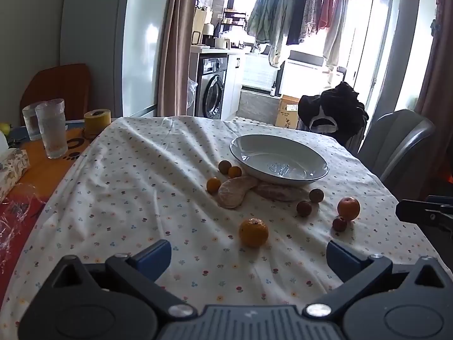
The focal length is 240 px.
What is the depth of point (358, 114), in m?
1.278
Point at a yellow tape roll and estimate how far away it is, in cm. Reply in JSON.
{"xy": [97, 120], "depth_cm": 51.1}
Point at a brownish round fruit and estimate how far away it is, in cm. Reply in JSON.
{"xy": [253, 232], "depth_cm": 30.1}
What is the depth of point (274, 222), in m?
0.364
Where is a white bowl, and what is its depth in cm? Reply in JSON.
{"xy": [272, 159], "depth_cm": 52.2}
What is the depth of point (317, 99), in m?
1.391
